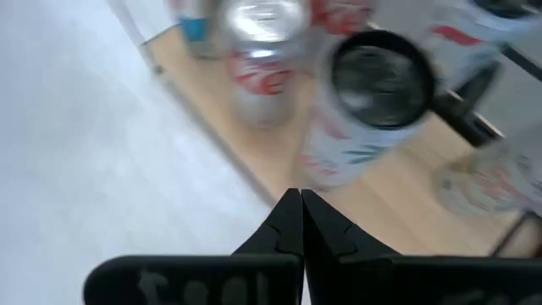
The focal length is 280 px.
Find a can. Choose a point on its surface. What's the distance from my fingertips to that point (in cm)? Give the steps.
Where the fingertips would meet: pixel (301, 200), depth ≈ 10.9 cm
Can: pixel (377, 77), depth ≈ 12.8 cm
Forward = object depth - fingertip depth = 12.8 - 10.9 = 1.9 cm
Right of the fingertips ≈ 3.7 cm
Down from the fingertips ≈ -5.4 cm
Straight-line distance = √(forward² + right² + down²) = √(1.9² + 3.7² + (-5.4)²) = 6.8 cm
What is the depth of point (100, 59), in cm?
35.9
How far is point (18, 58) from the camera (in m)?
0.356
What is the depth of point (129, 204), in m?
0.295
